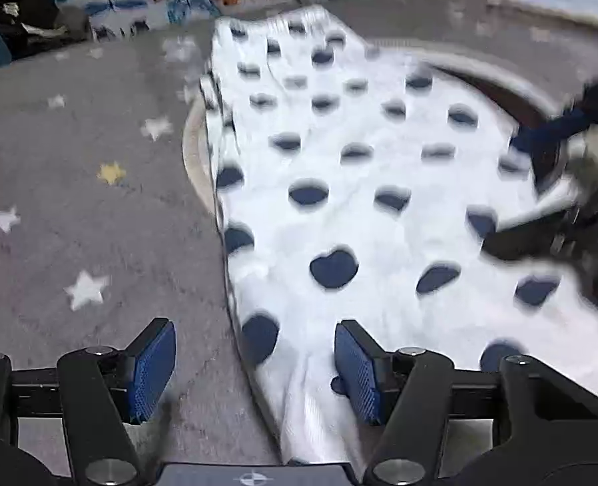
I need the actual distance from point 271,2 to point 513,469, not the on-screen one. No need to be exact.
188 centimetres
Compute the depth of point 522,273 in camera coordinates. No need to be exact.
19 centimetres
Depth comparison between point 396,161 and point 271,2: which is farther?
point 271,2
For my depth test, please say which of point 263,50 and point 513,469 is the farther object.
point 263,50
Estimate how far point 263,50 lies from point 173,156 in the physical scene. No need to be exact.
17 centimetres
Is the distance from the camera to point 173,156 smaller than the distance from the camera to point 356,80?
yes
